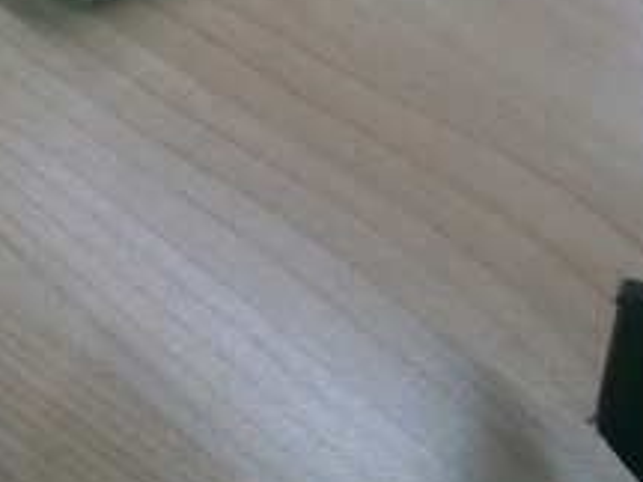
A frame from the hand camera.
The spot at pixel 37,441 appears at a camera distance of 102 millimetres.
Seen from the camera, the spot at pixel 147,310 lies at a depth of 116 millimetres.
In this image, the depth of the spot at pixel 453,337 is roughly 123 millimetres.
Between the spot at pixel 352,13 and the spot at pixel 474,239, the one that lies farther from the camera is the spot at pixel 352,13.
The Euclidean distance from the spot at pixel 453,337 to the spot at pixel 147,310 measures 56 millimetres.
